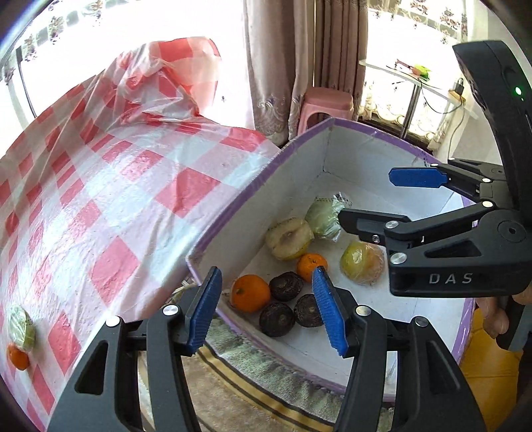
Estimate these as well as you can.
Prompt: If something struck the red-and-white checked plastic cloth at 111,185 on its left as seen in the photo, would the red-and-white checked plastic cloth at 111,185 move toward the edge or the middle of the frame?
(A) the middle
(B) the edge
Response: A

Prompt: To set a cup down as far from the red-and-white checked plastic cloth at 111,185 as possible, which side of the image should it go on, left or right?
(A) left
(B) right
Response: B

